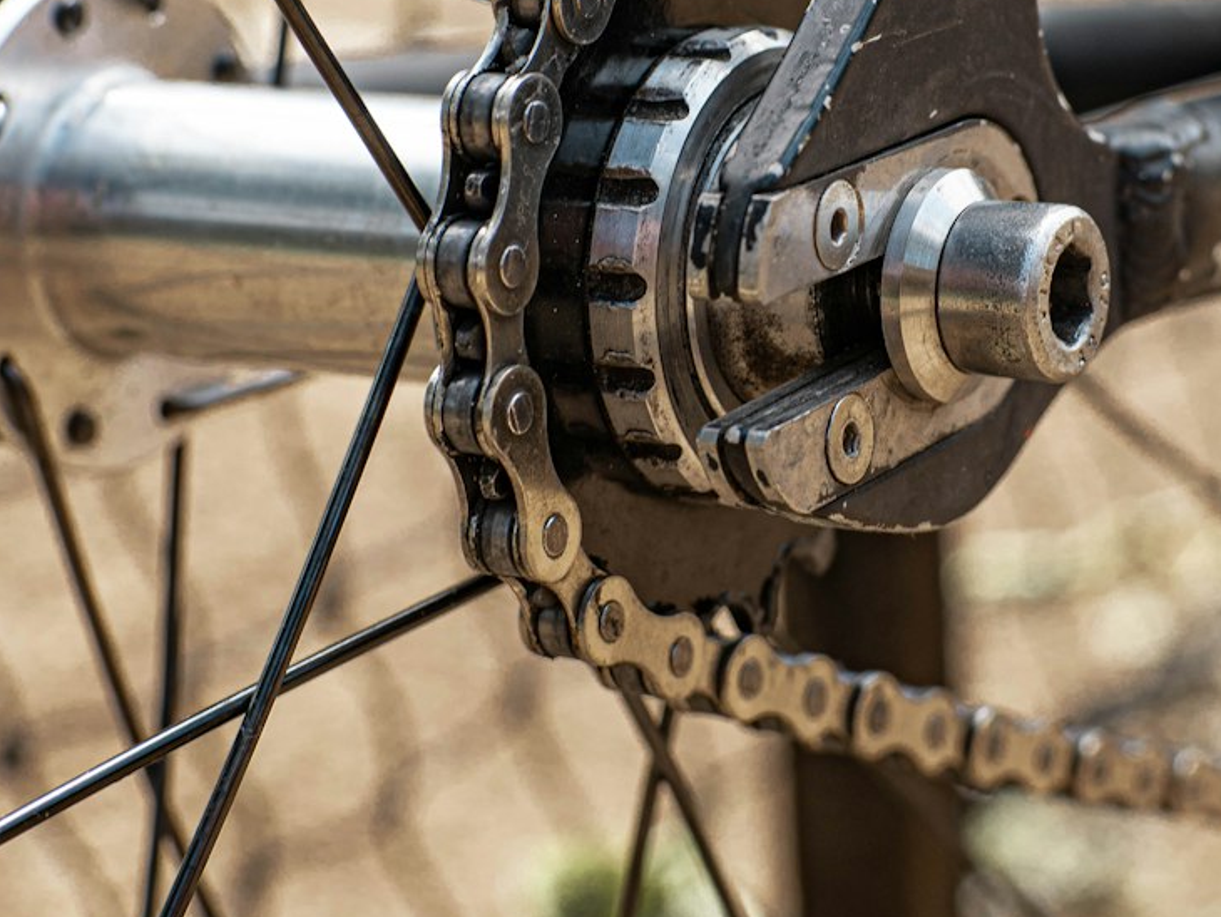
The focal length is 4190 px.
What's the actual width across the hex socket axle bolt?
1.8 cm.
